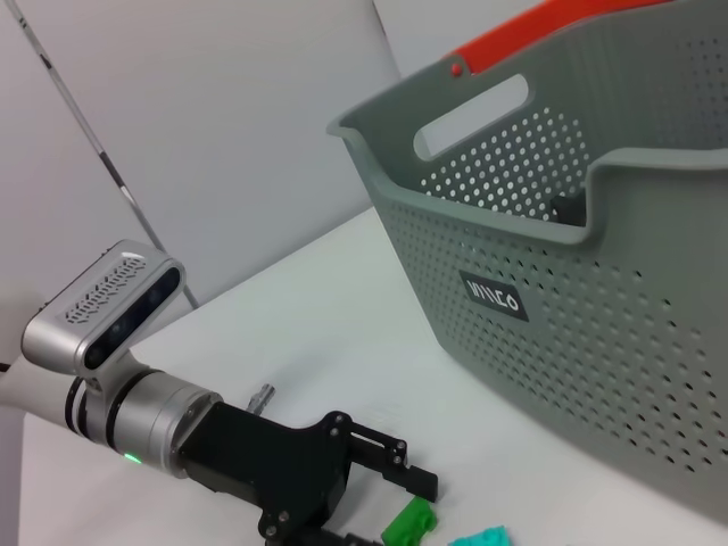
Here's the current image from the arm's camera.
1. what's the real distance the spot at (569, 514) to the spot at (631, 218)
18.7 cm
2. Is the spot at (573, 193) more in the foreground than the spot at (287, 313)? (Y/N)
Y
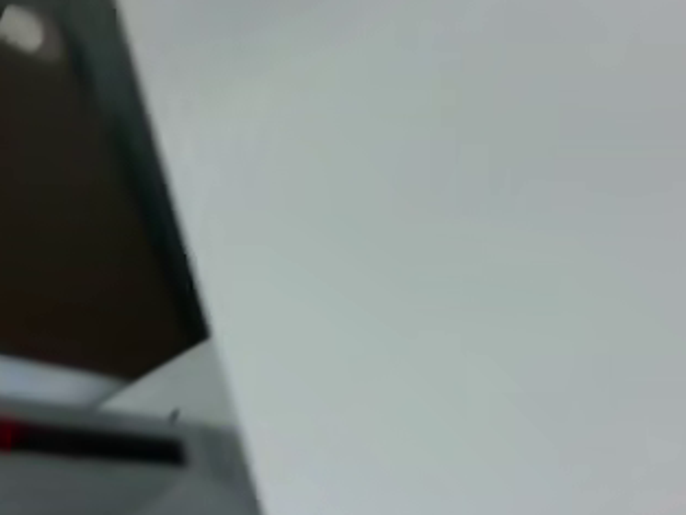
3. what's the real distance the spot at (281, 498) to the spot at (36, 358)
74.8 cm
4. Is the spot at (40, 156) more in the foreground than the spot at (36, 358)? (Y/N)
N
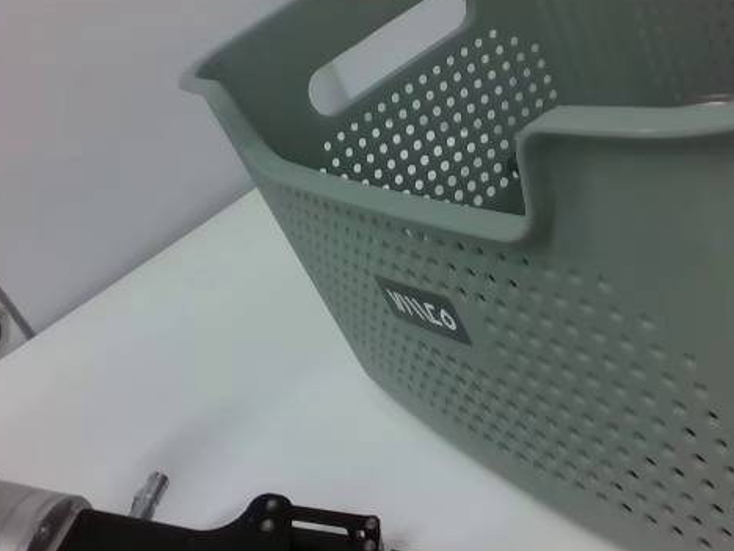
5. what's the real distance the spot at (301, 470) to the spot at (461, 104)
22.8 cm
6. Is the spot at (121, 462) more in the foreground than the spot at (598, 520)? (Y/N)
N
